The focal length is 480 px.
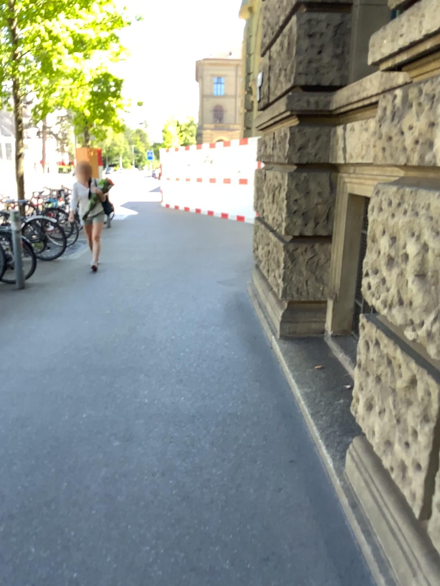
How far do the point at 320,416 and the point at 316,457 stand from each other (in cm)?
29

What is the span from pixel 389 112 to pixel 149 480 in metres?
1.82

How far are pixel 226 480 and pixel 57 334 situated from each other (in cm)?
252

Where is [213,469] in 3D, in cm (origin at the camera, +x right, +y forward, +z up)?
(-4, 230, -85)

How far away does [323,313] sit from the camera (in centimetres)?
374

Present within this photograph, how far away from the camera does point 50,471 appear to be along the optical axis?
230 cm

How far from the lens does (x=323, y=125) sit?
10.8 feet

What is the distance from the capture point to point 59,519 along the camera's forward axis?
1988 mm

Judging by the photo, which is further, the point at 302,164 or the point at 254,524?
the point at 302,164

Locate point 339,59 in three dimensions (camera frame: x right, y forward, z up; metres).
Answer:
(0.80, 3.26, 1.56)

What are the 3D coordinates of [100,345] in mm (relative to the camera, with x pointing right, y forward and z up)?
(-972, 3908, -441)

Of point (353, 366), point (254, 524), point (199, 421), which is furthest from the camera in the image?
point (353, 366)

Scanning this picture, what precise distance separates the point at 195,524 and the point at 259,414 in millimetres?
930

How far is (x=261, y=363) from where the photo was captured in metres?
3.49

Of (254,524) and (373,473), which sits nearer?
(373,473)

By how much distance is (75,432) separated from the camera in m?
2.63

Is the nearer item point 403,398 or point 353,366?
point 403,398

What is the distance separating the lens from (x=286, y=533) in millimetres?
1889

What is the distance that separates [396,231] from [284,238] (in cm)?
205

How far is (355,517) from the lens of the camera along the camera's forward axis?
1890 millimetres

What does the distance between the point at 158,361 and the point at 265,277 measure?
1.53m

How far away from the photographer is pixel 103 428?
8.75ft

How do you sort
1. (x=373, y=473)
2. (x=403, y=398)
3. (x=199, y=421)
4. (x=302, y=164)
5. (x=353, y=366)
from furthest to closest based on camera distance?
(x=302, y=164)
(x=353, y=366)
(x=199, y=421)
(x=373, y=473)
(x=403, y=398)
